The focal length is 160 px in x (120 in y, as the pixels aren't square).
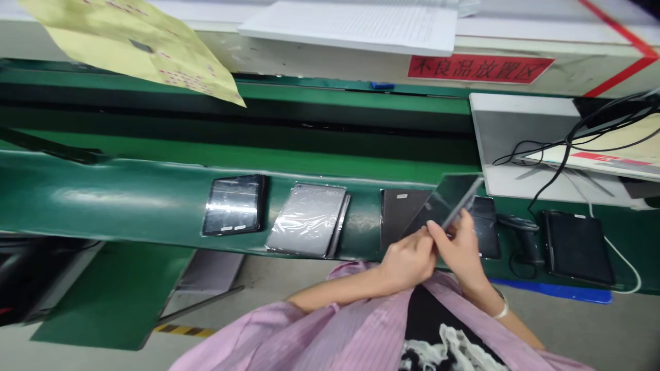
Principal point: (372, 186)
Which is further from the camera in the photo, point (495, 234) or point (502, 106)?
point (502, 106)

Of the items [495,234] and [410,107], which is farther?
[410,107]

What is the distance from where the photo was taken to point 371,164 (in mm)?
631

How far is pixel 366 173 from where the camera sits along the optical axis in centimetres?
60.6

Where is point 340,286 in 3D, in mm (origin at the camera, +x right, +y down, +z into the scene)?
(-50, 209, 257)

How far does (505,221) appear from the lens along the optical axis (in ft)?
1.648

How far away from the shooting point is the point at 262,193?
557 millimetres

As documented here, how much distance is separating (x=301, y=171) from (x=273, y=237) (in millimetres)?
301

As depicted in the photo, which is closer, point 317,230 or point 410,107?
point 317,230

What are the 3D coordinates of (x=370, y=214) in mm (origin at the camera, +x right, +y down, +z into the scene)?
(-8, 128, 543)

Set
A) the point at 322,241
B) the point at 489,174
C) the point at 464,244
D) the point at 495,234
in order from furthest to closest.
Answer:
the point at 489,174 > the point at 495,234 > the point at 322,241 > the point at 464,244

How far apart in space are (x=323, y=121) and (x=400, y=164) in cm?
41.9

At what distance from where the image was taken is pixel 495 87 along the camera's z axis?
0.662 feet

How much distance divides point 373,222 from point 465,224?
0.324 metres

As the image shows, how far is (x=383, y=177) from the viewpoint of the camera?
0.600 metres

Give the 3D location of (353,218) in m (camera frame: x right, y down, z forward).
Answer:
(-0.064, 0.144, 0.539)

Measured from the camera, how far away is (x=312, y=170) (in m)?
0.605

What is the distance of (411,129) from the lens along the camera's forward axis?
29.75 inches

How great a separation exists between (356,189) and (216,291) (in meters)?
1.345

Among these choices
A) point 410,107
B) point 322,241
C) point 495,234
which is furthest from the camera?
point 410,107

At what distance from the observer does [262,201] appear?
54.6 cm

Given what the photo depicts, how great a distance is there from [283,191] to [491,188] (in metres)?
0.742

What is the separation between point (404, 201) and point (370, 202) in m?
0.115
